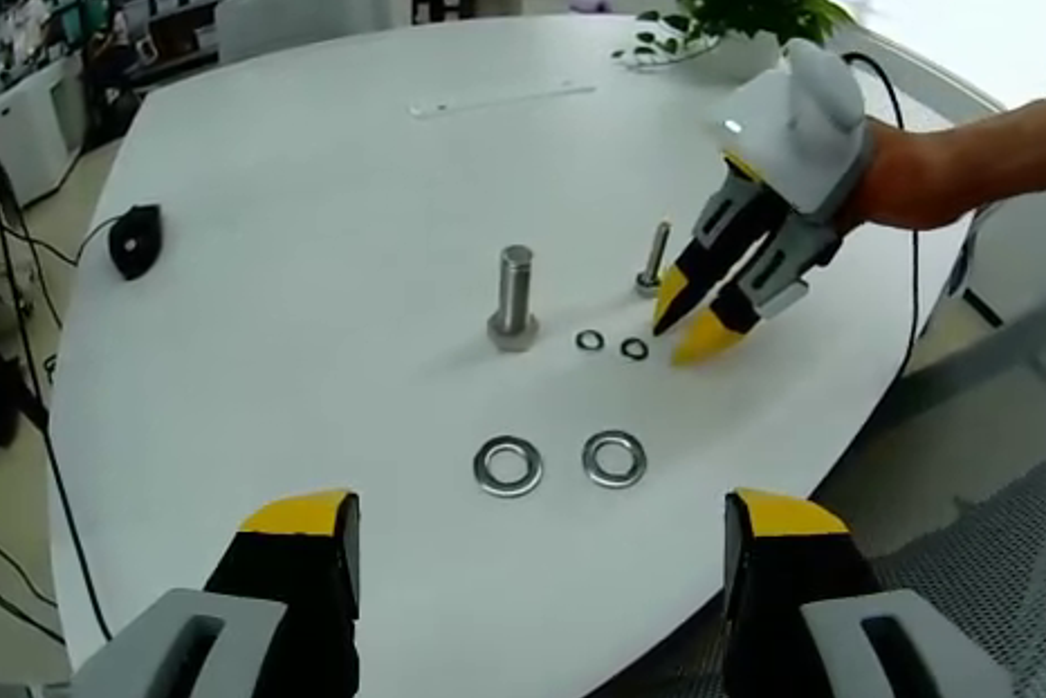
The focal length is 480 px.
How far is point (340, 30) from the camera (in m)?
0.94
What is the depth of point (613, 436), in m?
0.26
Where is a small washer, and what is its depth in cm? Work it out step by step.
Position in the image: (508, 443)
Endpoints: (474, 466), (542, 466)
Span in pixels = 542 - 474 = 68 px
Real span ≈ 3.6 cm
Depth = focal length * real span / span in pixels = 480 * 3.6 / 68 = 25.4 cm
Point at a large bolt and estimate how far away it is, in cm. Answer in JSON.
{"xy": [512, 326], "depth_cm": 29.5}
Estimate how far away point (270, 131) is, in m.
0.54
